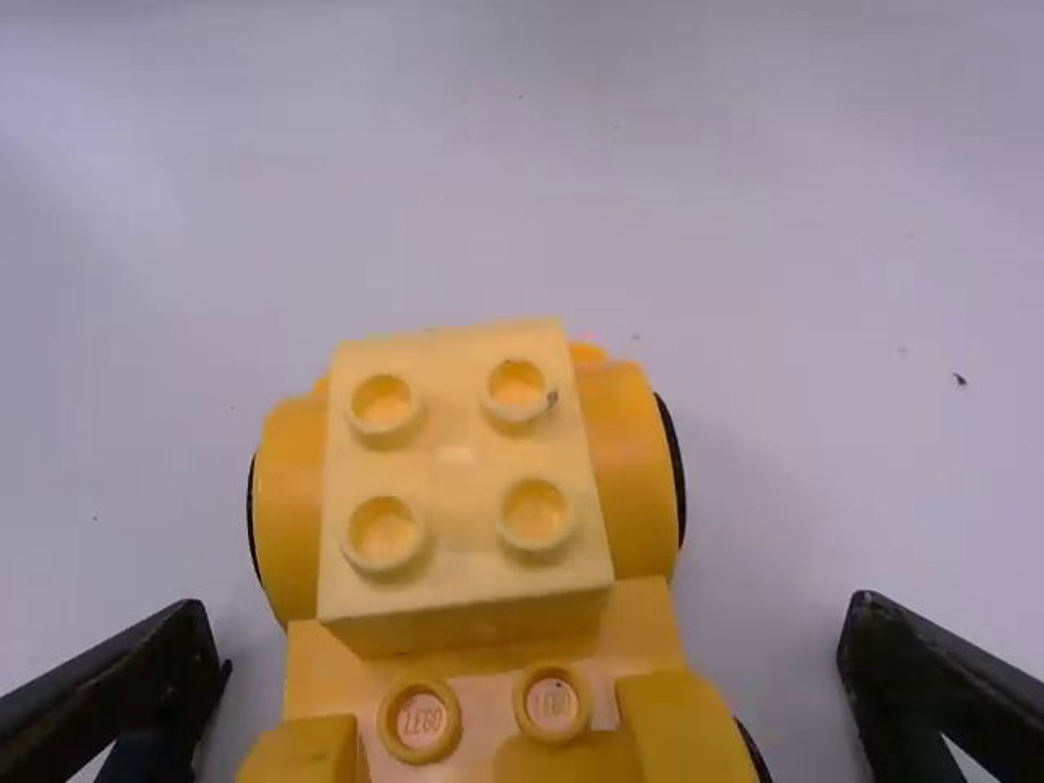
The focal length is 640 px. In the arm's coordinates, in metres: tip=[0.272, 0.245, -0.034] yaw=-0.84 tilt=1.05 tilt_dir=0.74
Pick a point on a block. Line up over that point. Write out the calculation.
Block: at (462, 537)
Spot straight below the gripper: (528, 633)
Error right in the image: about -0.007 m
Error up in the image: about 0.002 m
Image right, in the arm's axes = (cos(yaw), sin(yaw)) = (cos(-0.84), sin(-0.84)) = (0.667, -0.745)
Image up, in the arm's axes = (-sin(yaw), cos(yaw)) = (0.745, 0.667)
Move = error right * image right + error up * image up = -0.007 * (0.667, -0.745) + 0.002 * (0.745, 0.667) = (-0.003, 0.007) m
Goal = tip + move = (0.272, 0.245) + (-0.003, 0.007) = (0.269, 0.252) m
Length of the move = sqrt((-0.003)^2 + 0.007^2) = 0.008 m
Already lined up (within 0.02 m)? 0.008 < 0.02, so yes
